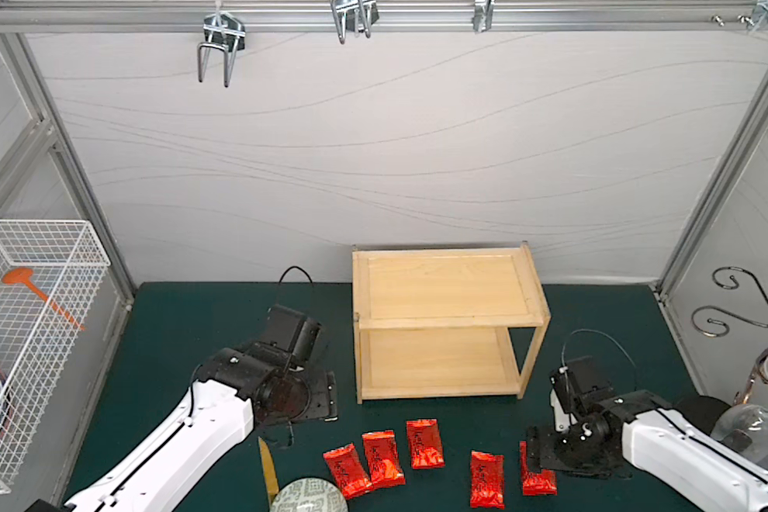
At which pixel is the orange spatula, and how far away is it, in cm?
(17, 275), 80.3 cm
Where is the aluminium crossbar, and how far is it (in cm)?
(415, 14), 79.9 cm
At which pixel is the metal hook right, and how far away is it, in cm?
(766, 10), 78.0 cm
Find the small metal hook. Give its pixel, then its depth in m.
(484, 14), 0.796 m
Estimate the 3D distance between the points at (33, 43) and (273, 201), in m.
0.44
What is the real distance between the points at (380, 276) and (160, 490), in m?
0.57
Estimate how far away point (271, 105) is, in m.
0.94
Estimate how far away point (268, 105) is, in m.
0.95
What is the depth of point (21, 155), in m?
0.87
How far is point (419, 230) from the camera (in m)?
1.19
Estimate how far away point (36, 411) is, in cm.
64.8
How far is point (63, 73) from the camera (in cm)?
91.5
